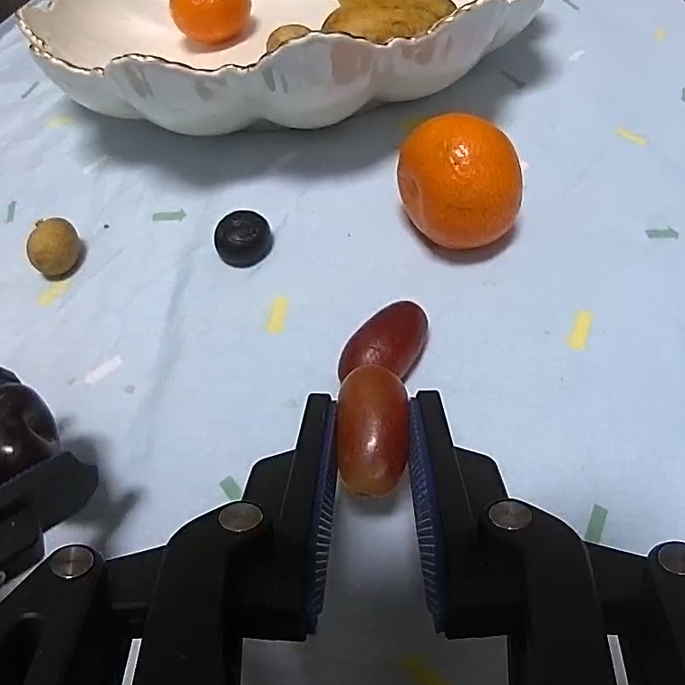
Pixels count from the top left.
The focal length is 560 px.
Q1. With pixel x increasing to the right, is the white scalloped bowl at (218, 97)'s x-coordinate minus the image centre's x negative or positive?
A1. negative

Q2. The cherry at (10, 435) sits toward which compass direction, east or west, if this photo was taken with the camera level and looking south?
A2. east

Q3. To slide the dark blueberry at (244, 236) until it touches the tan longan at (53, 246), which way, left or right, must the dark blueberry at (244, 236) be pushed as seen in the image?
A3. left

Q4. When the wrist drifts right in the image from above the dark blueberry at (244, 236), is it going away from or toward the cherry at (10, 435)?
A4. away from

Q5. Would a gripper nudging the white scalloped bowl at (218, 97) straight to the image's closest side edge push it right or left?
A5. left

